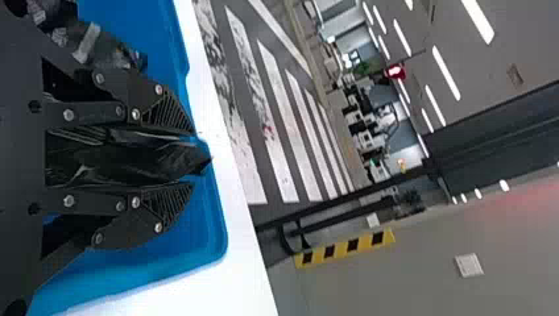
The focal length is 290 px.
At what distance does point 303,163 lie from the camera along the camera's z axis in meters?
3.58

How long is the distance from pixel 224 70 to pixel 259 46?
4.815 ft

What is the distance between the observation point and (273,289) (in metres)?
1.87

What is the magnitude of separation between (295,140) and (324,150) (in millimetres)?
1508

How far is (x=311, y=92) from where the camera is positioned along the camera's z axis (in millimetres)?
6096

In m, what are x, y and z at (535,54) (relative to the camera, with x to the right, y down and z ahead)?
(2.654, -1.078, 2.995)

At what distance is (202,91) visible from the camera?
0.48 metres

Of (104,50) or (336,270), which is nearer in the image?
(104,50)

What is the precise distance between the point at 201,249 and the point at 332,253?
2105mm

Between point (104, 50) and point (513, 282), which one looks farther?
point (513, 282)

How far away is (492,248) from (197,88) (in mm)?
2096

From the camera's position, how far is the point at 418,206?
509.65 inches

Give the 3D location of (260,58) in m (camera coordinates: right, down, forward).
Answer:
(-0.297, -1.240, 3.605)

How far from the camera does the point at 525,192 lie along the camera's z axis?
5.856 feet

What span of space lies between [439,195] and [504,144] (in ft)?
42.70

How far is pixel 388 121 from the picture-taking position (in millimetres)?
10941

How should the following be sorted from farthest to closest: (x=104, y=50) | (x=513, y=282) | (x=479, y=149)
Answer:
(x=513, y=282), (x=479, y=149), (x=104, y=50)

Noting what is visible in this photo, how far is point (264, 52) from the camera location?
3909mm

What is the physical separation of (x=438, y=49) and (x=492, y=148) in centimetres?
565.6

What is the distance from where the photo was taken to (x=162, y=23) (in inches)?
12.89

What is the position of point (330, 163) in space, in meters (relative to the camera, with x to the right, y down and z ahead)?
(0.810, 0.127, 5.025)

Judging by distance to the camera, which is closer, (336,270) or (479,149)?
(479,149)

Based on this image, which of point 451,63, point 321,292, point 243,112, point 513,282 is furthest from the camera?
point 451,63
